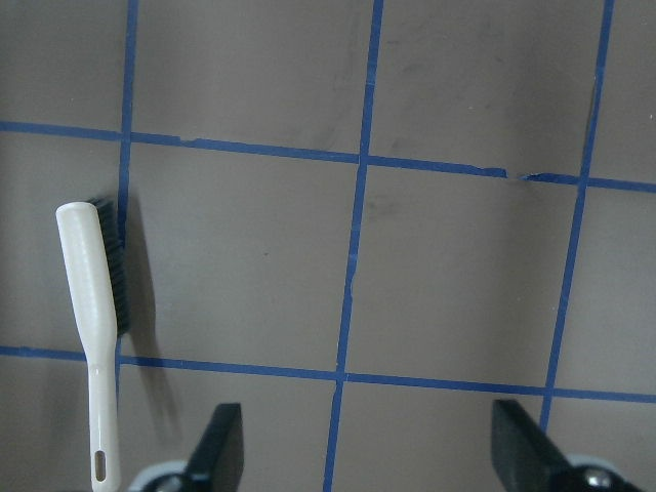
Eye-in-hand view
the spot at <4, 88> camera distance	0.469 meters
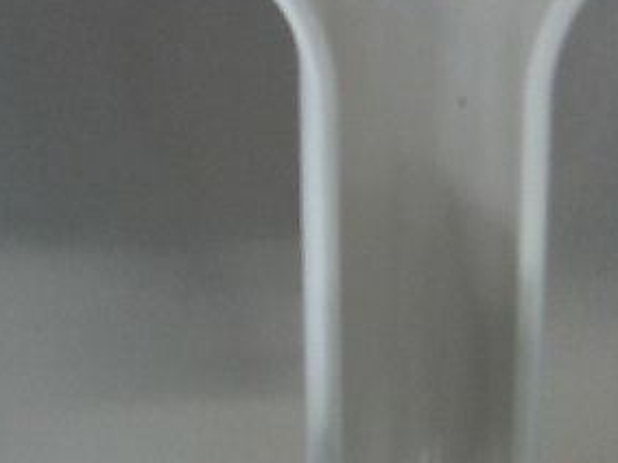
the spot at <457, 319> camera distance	0.156 meters
